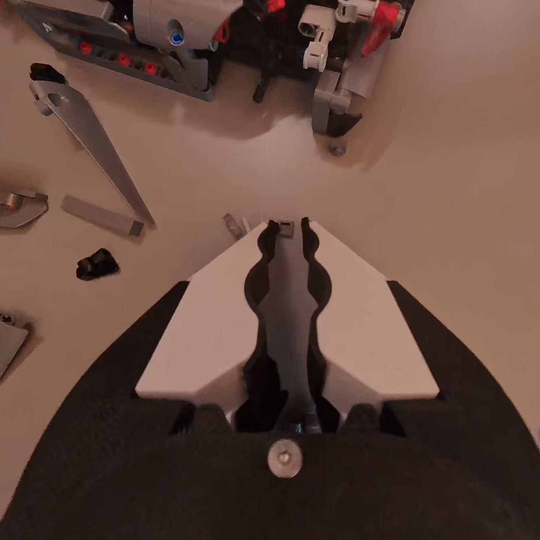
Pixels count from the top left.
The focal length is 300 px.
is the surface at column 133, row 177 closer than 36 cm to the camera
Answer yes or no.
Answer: Yes.
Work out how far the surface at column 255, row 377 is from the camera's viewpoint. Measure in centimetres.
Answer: 7.4 cm.
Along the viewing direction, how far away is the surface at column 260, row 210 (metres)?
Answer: 0.159 m.
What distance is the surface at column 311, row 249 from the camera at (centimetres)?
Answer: 12.1 cm.
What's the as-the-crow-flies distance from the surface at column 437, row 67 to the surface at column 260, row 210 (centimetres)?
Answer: 12.0 cm.
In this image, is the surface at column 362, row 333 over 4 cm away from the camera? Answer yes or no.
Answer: Yes.
